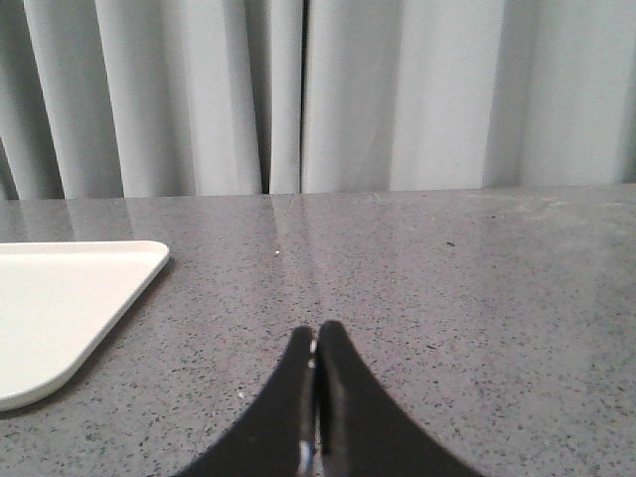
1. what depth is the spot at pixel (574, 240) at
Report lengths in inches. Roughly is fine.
18in
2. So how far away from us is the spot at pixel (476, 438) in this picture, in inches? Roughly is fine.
9in
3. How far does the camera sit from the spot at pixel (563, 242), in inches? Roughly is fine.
18in
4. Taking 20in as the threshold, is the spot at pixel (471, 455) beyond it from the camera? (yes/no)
No
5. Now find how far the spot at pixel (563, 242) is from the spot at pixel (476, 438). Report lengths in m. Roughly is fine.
0.28m
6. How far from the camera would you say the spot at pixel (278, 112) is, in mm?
611mm
